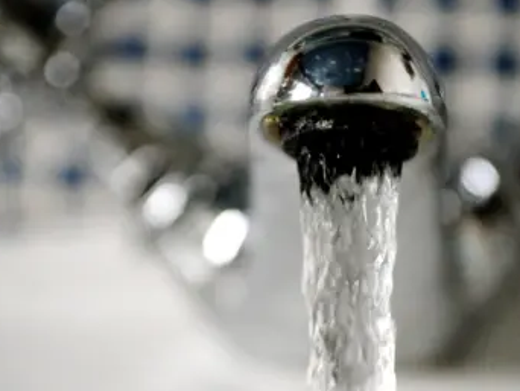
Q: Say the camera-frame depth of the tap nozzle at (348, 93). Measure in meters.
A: 0.245
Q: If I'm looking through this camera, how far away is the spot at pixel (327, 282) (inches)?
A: 10.9
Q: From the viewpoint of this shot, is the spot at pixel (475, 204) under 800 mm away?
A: yes
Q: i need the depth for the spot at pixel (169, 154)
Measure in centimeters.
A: 34.6
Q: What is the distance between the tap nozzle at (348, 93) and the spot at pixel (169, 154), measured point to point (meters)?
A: 0.108
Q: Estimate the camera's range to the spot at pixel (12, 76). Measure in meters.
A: 0.341
